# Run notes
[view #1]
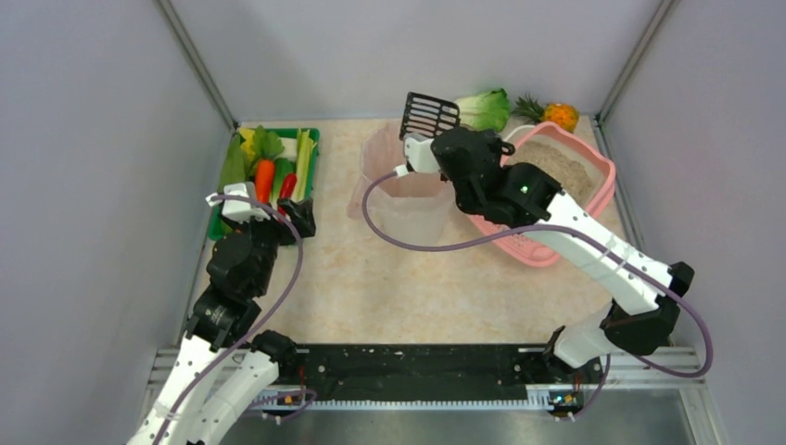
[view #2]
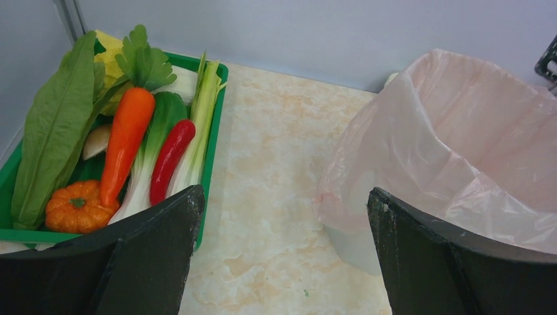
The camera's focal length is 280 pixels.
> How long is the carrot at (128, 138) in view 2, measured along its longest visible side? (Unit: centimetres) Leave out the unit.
16.4
